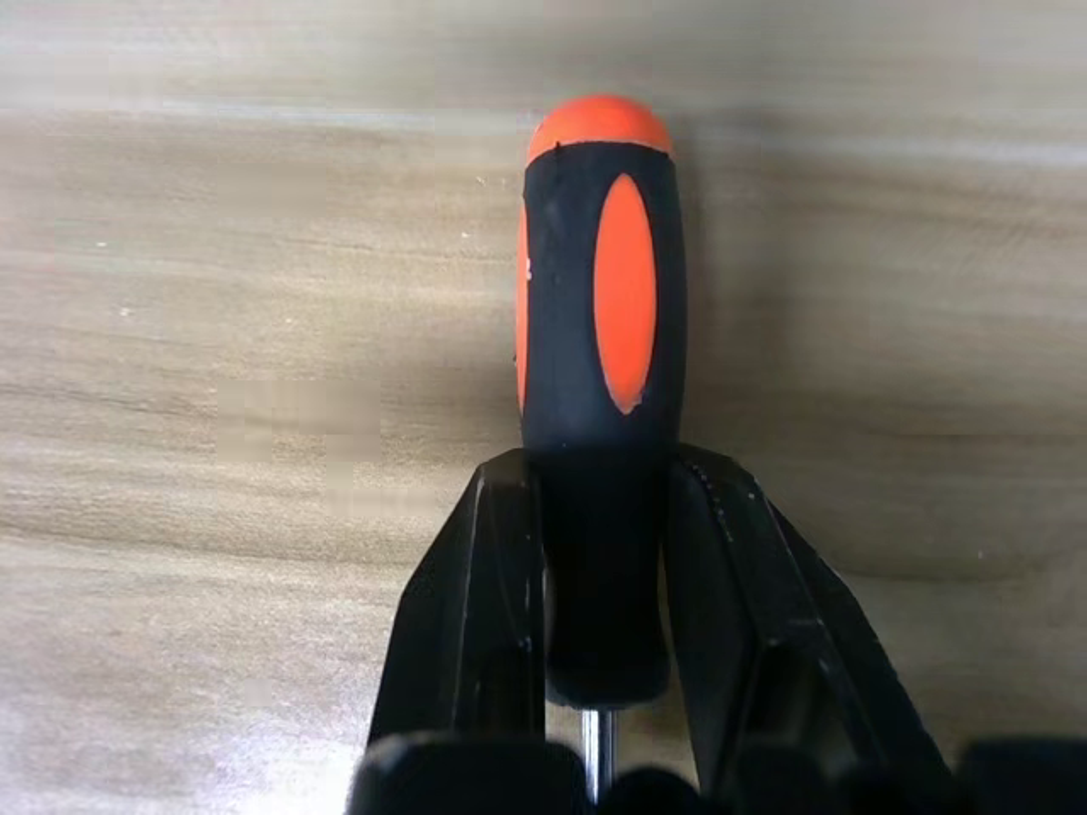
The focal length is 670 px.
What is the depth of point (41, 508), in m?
0.116
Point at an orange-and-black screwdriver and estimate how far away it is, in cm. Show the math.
Position in the image: (598, 323)
Opposite edges: (523, 446), (673, 446)
Span in pixels = 673 - 523 = 150 px
Actual span: about 2.0 cm
Distance = focal length * actual span / span in pixels = 670 * 2.0 / 150 = 8.9 cm
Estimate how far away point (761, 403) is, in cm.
11.4
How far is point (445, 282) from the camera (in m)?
0.121
